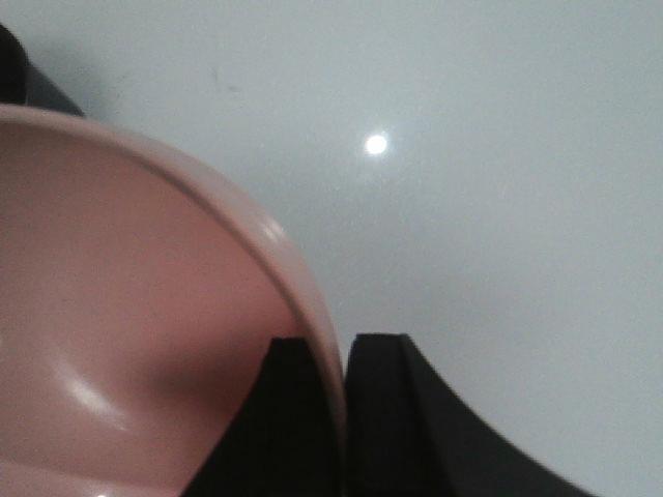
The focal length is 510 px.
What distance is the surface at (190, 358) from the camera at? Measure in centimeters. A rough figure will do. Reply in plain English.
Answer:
Estimated at 16 cm.
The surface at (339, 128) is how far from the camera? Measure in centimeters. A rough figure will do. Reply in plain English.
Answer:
It's roughly 35 cm from the lens.
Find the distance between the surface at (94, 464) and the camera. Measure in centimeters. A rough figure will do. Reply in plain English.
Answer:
Close to 16 cm.
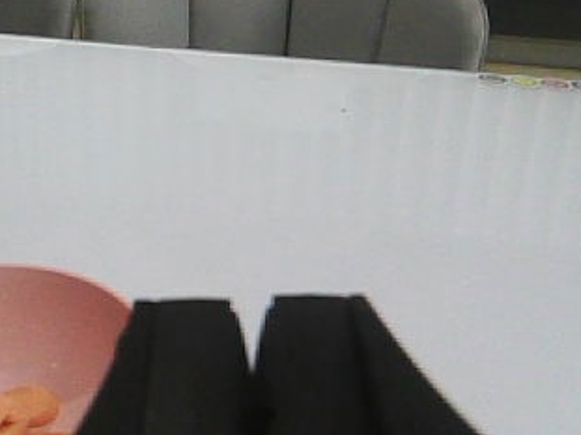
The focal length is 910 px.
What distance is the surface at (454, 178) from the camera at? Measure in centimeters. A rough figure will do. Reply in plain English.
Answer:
Estimated at 65 cm.
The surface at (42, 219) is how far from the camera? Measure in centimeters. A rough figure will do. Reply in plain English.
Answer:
It's roughly 56 cm from the lens.
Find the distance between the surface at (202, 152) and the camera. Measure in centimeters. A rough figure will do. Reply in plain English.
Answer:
Close to 66 cm.
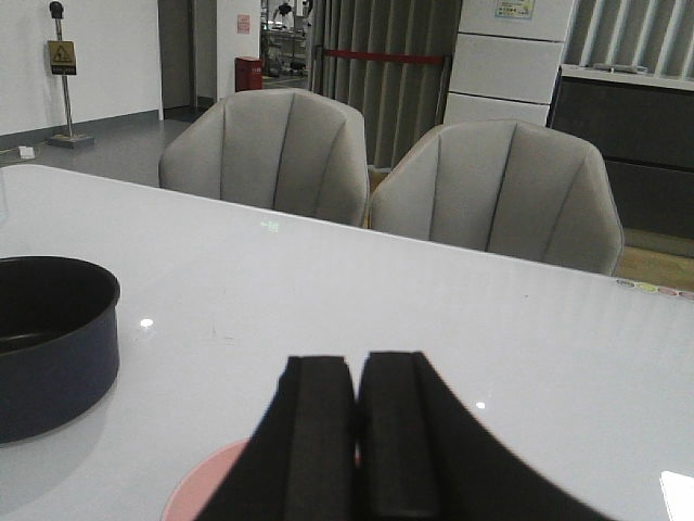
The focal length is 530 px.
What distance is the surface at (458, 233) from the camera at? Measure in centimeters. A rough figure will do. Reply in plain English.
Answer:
Estimated at 110 cm.
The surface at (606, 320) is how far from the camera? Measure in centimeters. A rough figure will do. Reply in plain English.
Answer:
It's roughly 67 cm from the lens.
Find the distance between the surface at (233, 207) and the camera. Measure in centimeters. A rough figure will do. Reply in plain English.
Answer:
Close to 94 cm.
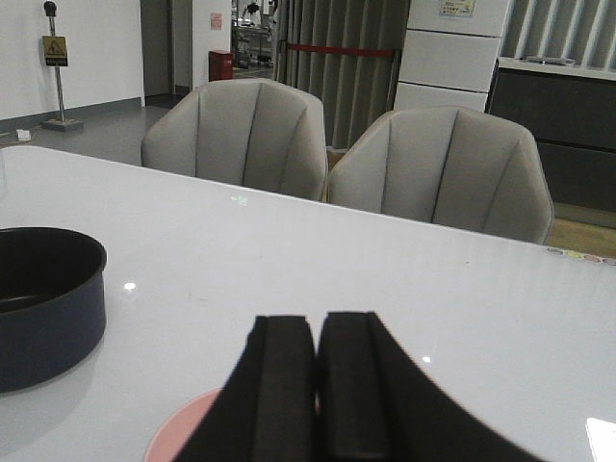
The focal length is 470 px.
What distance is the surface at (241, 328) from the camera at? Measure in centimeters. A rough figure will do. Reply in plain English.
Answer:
Estimated at 52 cm.
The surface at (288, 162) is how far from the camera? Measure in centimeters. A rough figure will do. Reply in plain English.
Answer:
It's roughly 113 cm from the lens.
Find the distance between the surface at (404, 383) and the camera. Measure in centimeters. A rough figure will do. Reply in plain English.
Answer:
Close to 8 cm.
